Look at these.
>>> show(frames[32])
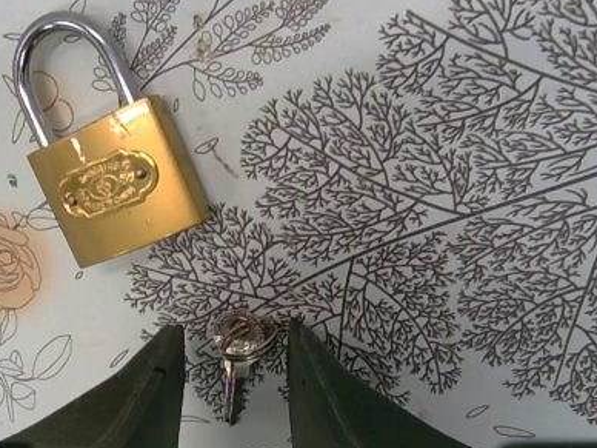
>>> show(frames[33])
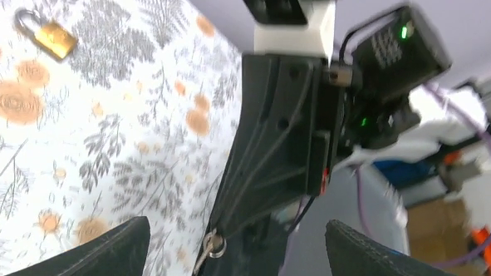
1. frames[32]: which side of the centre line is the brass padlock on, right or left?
left
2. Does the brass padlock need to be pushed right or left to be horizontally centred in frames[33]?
right
